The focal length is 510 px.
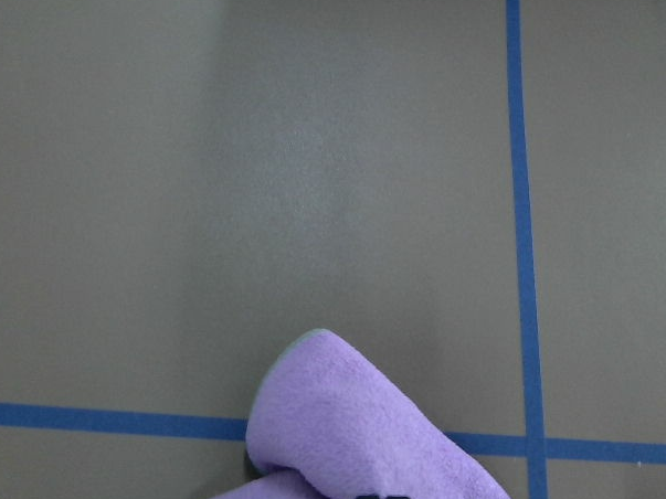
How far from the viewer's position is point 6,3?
30.5 centimetres

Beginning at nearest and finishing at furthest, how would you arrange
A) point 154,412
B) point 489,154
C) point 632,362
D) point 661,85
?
point 154,412 → point 632,362 → point 489,154 → point 661,85

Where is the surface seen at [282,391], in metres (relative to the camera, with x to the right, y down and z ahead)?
(-0.022, 0.061, 0.220)

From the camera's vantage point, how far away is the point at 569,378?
271mm

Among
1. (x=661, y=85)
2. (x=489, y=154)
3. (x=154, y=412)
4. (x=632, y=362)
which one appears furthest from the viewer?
(x=661, y=85)

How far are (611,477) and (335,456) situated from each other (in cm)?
15.7

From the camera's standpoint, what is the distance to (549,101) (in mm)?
326

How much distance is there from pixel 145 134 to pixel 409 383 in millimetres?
199

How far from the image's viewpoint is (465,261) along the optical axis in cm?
28.6

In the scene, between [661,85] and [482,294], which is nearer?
[482,294]

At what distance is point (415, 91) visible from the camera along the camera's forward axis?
31.7 centimetres

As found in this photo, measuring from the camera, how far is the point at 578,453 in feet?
0.85

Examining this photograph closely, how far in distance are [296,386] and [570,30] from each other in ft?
1.00

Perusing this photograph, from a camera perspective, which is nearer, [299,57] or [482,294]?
[482,294]

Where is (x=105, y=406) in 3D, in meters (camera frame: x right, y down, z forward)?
(-0.107, 0.074, 0.243)

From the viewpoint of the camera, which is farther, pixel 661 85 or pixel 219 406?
pixel 661 85

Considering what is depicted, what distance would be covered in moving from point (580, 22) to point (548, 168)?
0.12 m

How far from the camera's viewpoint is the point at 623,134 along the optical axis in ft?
1.07

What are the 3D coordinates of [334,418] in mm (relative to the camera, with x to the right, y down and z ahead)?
(0, 68, 205)

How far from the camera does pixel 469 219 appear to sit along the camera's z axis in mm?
294

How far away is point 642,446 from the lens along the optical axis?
0.26 metres

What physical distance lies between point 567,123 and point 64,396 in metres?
0.32

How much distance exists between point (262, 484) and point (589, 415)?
6.78 inches
